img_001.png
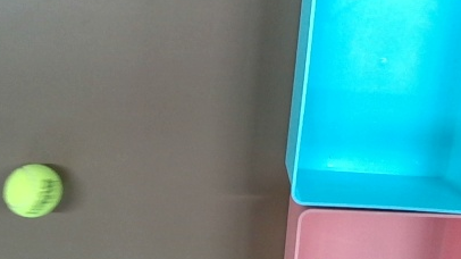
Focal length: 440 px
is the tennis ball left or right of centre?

left

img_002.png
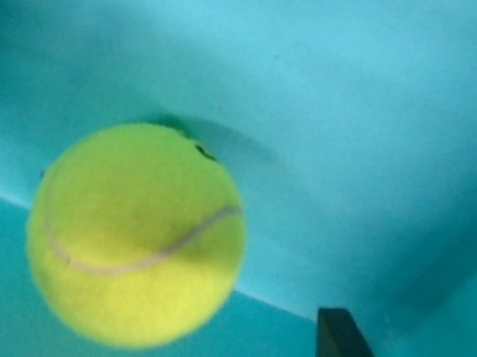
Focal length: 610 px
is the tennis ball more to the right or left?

left

